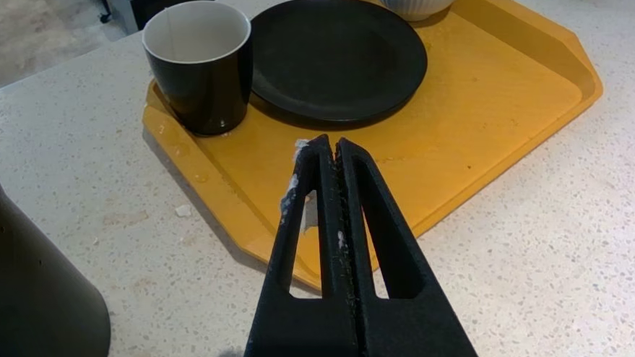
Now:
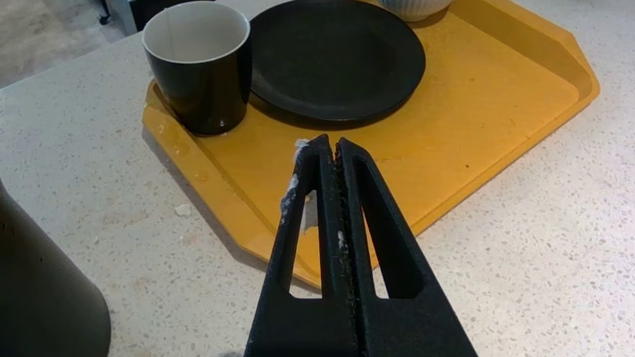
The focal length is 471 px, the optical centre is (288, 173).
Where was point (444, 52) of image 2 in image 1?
[446, 52]
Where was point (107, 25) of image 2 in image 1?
[108, 24]
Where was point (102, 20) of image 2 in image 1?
[103, 18]
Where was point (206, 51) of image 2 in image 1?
[206, 51]
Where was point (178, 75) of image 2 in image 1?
[178, 75]
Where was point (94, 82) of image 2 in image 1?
[95, 82]
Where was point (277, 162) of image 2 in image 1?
[277, 162]
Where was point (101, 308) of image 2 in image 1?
[101, 310]
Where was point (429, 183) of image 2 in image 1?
[431, 184]
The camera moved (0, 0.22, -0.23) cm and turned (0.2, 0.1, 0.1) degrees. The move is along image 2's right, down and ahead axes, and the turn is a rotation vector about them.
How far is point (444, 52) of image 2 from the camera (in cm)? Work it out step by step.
In image 1: (446, 52)
Lens distortion: small
With the camera's turn undone = (446, 52) rotated by (-0.2, -0.1, -0.1) degrees = (445, 54)
Parallax in y = 54 − 52 = 2 px, too small to triangulate
Depth ≈ 53.3 cm
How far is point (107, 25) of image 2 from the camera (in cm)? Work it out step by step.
In image 1: (108, 24)
Lens distortion: small
With the camera's turn undone = (108, 24) rotated by (-0.2, -0.1, -0.1) degrees = (107, 26)
Parallax in y = 26 − 25 = 1 px, too small to triangulate
Depth ≈ 199.2 cm
